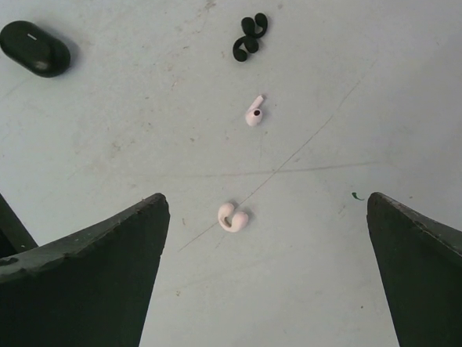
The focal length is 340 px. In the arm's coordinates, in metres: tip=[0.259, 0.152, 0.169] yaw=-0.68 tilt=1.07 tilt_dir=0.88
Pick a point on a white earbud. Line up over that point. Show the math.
White earbud: at (236, 225)
Going straight down, the gripper lands at: (264, 211)
Gap right in the image ≈ -0.025 m
Gap up in the image ≈ -0.012 m
Image right, in the arm's axes = (cos(yaw), sin(yaw)) = (cos(-0.68), sin(-0.68)) = (0.778, -0.629)
Image up, in the arm's axes = (-sin(yaw), cos(yaw)) = (0.629, 0.778)
Move = gap right × image right + gap up × image up = -0.025 × (0.778, -0.629) + (-0.012) × (0.629, 0.778) = (-0.027, 0.006) m
New position = tip + move = (0.259, 0.152) + (-0.027, 0.006) = (0.232, 0.158) m
Length of the move = √((-0.027)² + 0.006²) = 0.028 m
Lined up before moving (within 0.02 m)? 0.028 ≥ 0.02, so no
